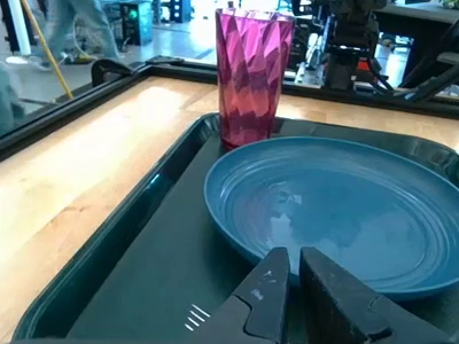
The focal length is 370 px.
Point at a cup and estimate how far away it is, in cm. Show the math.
Location: (253, 32)
Endpoints: (218, 79), (281, 79)
Span in pixels = 281 - 218 = 63 px
Real span ≈ 7.4 cm
Distance = focal length · real span / span in pixels = 370 · 7.4 / 63 = 43.5 cm
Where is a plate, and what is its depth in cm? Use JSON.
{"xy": [332, 195], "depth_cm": 41.0}
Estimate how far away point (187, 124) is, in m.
0.555
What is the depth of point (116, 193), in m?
0.385
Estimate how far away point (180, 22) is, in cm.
519.5
